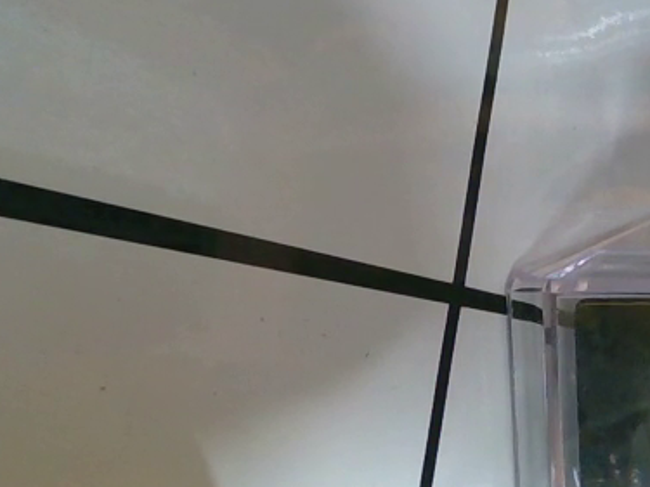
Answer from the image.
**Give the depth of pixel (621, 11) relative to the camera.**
I'd estimate 17 centimeters.

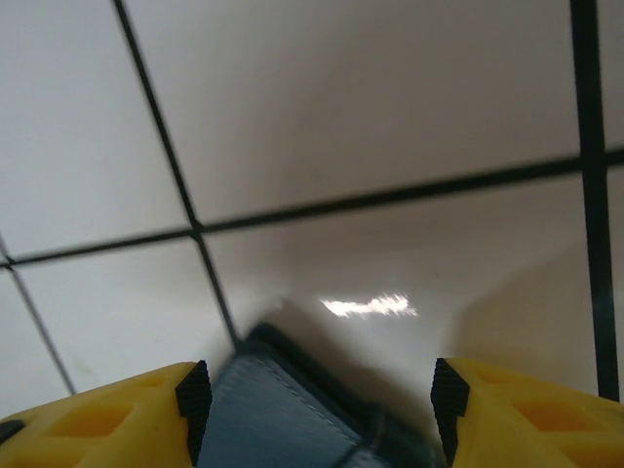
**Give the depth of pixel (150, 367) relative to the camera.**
I'd estimate 15 centimeters.

